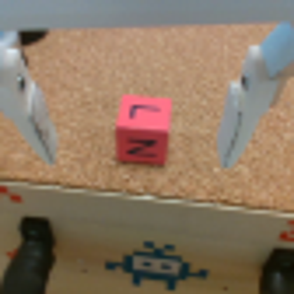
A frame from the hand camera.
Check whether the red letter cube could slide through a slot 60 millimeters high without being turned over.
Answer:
Yep.
